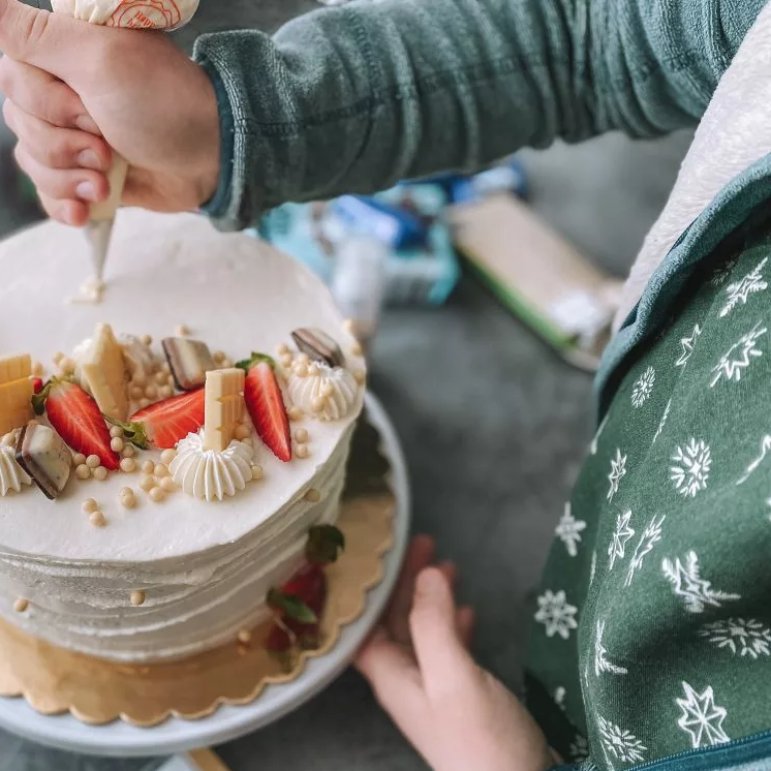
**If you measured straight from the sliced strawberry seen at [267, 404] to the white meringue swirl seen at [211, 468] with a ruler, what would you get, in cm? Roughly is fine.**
~4 centimetres

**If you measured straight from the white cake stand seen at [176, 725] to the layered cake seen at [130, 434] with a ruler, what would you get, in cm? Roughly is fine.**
~14 centimetres

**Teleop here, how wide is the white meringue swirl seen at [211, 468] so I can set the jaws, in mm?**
~33 millimetres

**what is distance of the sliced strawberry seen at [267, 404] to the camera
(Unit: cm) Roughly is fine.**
~49 centimetres

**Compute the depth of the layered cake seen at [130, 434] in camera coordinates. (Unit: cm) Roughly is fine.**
~48 centimetres

